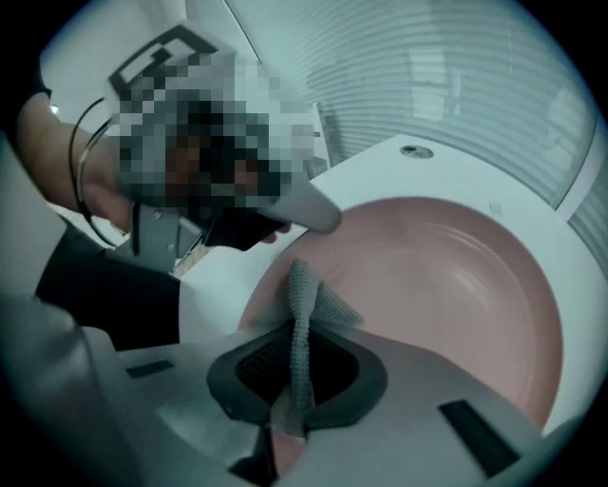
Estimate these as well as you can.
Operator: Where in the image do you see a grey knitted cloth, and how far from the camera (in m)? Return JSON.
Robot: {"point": [304, 323], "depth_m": 0.095}
